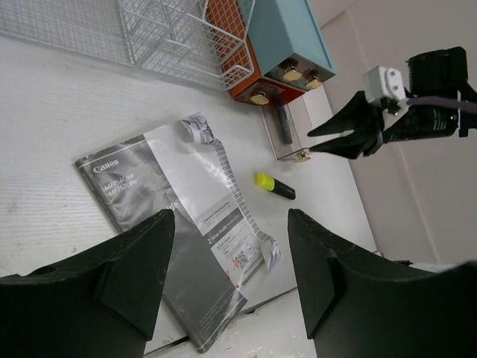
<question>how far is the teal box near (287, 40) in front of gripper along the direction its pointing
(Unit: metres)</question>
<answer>about 0.386m</answer>
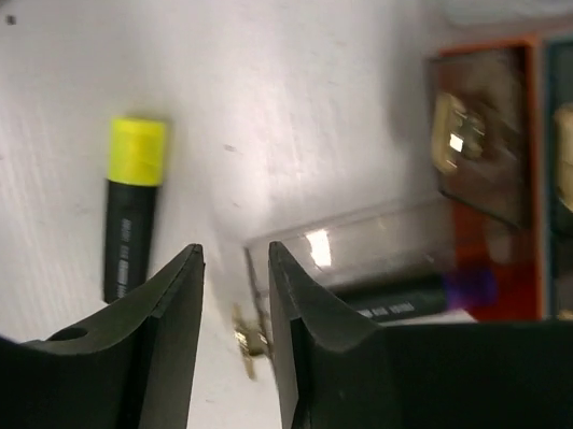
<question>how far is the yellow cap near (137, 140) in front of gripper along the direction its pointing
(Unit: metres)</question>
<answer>about 0.078m</answer>
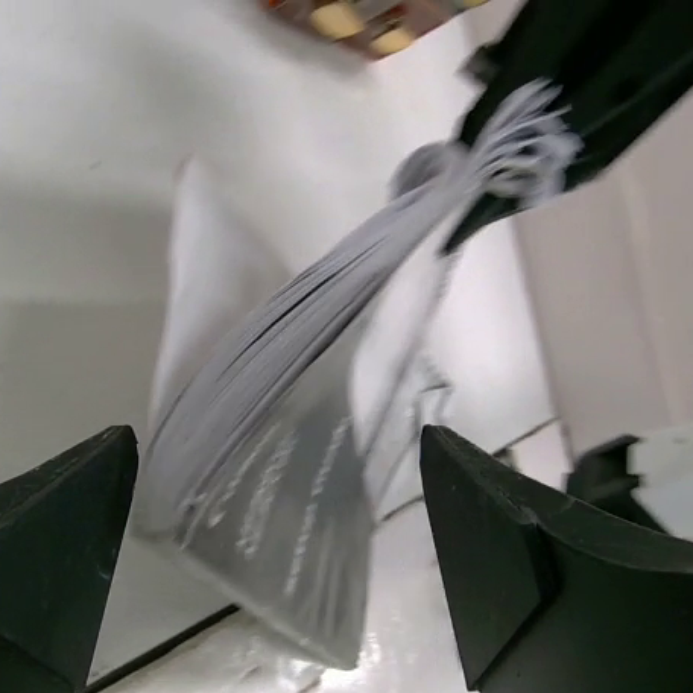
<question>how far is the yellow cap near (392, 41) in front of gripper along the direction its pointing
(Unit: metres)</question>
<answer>about 0.434m</answer>
